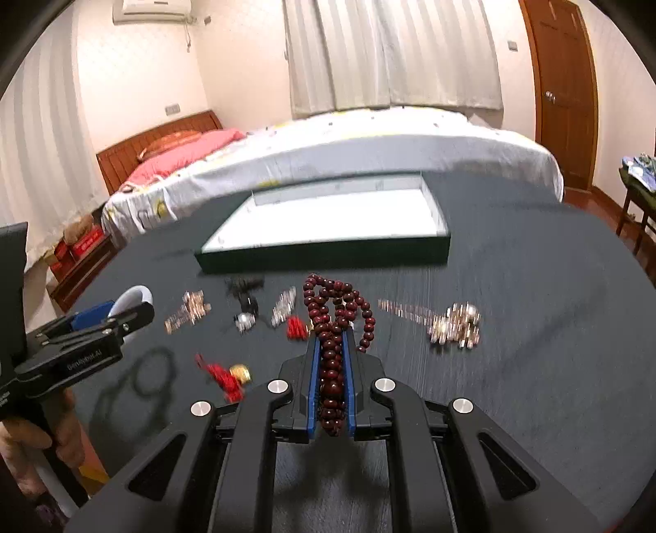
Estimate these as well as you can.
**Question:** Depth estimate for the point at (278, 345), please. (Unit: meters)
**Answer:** approx. 0.214 m

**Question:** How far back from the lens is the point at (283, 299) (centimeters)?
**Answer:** approx. 24.9 cm

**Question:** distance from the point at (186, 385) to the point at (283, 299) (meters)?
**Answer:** approx. 0.131 m

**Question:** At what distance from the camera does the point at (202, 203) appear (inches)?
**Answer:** approx. 30.8 in

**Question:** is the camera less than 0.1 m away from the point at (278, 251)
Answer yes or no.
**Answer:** no

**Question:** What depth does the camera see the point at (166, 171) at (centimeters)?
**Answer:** approx. 103.0 cm

